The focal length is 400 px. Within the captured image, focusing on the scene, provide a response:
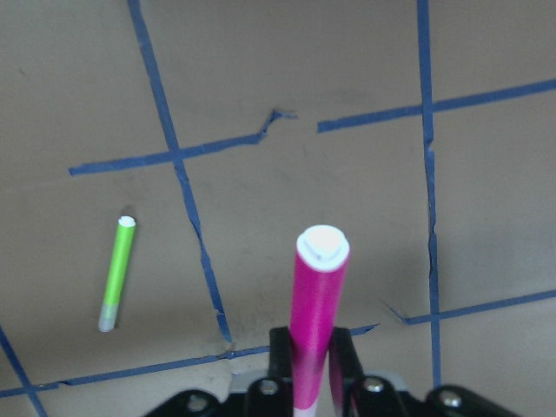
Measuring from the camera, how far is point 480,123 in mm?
384

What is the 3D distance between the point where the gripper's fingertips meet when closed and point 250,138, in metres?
0.25

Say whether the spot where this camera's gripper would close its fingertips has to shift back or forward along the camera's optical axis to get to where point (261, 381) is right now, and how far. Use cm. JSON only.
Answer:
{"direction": "back", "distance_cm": 4.6}

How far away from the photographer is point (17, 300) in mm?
421

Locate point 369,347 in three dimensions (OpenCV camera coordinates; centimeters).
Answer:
(10.1, 16.6, 47.0)

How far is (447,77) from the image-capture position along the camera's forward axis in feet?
1.21

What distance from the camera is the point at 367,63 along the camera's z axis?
0.36 meters

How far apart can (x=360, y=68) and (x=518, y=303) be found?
0.33m

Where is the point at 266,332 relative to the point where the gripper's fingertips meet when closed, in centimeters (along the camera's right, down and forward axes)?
(-3.0, 8.3, 29.4)

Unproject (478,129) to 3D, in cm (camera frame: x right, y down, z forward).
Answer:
(18.8, -7.4, 38.6)

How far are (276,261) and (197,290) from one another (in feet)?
0.30

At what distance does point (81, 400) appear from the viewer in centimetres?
47.2

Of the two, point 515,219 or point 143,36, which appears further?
point 515,219

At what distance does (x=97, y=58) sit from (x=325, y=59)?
197 mm

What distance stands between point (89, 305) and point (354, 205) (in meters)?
0.30

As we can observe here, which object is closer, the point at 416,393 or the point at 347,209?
the point at 347,209

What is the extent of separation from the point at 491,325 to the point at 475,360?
0.173ft

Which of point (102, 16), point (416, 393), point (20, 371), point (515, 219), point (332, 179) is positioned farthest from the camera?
point (416, 393)

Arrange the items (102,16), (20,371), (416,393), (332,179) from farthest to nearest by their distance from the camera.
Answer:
(416,393) → (20,371) → (332,179) → (102,16)

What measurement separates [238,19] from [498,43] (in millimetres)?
232

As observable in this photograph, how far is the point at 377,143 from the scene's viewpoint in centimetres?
38.5

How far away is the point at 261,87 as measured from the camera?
0.36 metres

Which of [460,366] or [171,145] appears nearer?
[171,145]

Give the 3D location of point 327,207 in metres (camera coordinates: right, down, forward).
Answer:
(0.044, 0.001, 0.405)

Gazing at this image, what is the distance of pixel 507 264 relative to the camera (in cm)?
44.2

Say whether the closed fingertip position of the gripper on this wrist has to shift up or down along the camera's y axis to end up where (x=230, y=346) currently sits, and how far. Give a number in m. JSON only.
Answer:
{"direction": "down", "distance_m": 0.100}

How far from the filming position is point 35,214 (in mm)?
389
